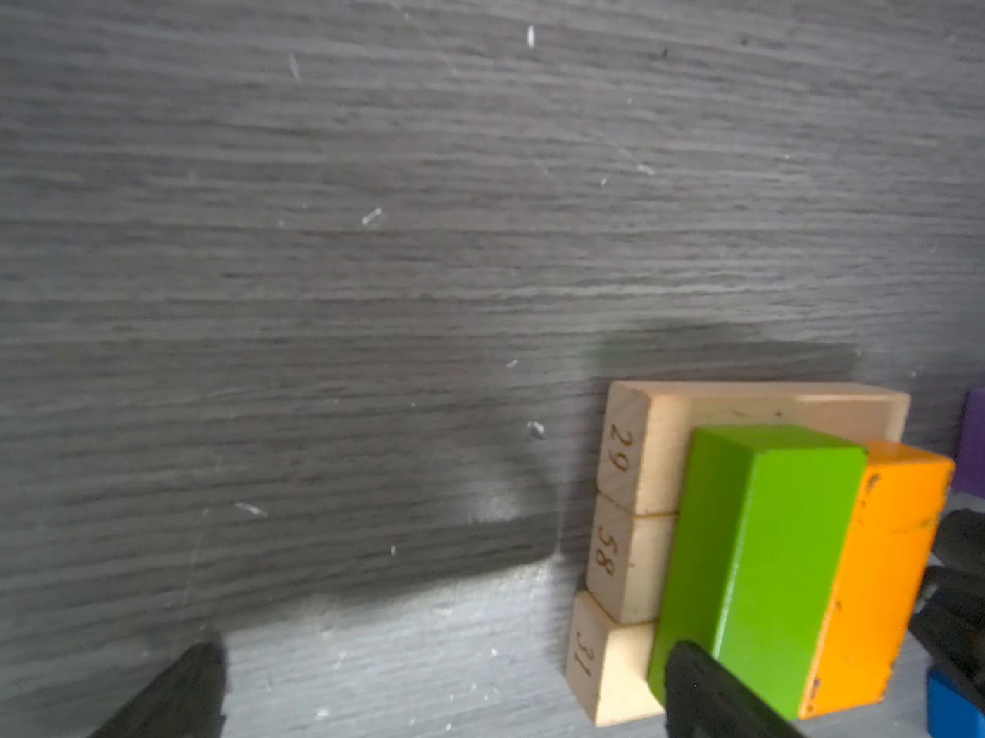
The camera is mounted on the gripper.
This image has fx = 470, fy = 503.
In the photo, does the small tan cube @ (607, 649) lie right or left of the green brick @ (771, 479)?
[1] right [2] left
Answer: 2
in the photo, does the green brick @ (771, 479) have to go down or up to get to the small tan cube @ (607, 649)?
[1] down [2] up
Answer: 1
